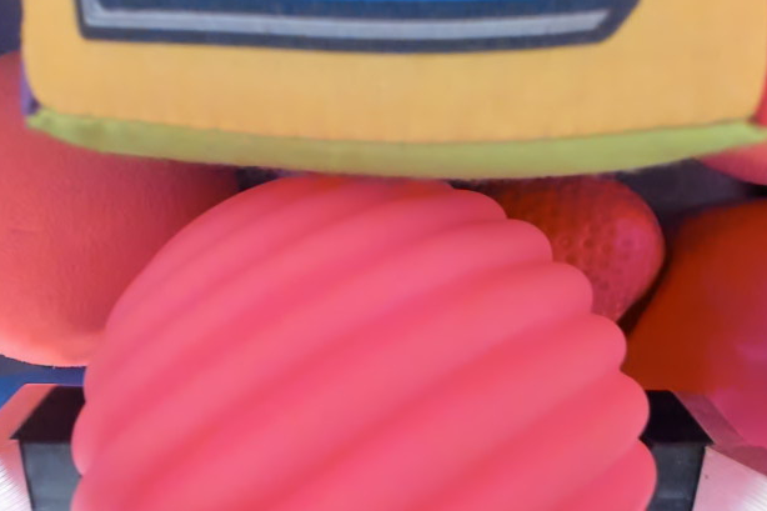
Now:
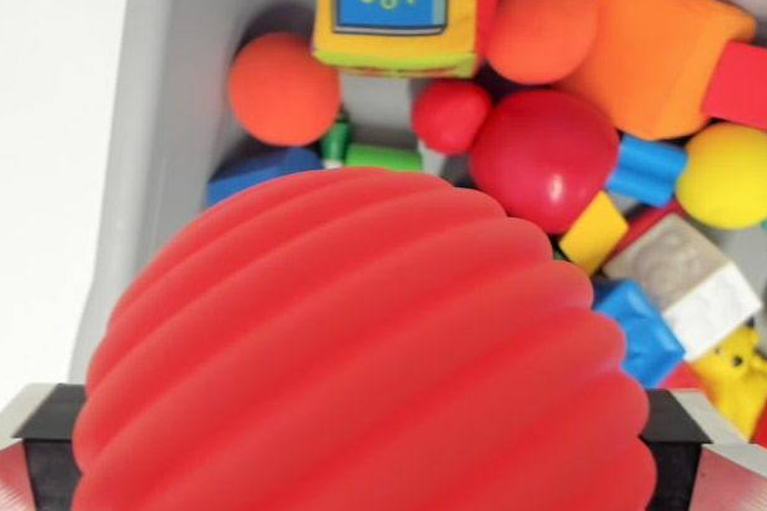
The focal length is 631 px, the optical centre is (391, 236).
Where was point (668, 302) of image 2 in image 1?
out of view
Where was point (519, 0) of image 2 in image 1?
out of view
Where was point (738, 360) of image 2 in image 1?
out of view
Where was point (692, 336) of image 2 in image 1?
out of view
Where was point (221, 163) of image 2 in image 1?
out of view
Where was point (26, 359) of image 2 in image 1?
out of view
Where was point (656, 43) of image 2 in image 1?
out of view
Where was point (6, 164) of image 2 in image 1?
out of view
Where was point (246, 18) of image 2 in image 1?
out of view
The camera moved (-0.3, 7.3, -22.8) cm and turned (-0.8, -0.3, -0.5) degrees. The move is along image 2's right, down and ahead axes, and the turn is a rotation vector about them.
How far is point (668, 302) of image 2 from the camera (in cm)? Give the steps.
Same point in image 1: out of view, so can't triangulate
Estimated depth ≈ 35.9 cm
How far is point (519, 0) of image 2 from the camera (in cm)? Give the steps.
Same point in image 1: out of view, so can't triangulate
Estimated depth ≈ 32.1 cm
